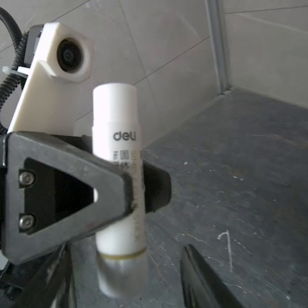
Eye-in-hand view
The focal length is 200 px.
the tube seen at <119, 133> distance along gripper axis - 2.5 centimeters
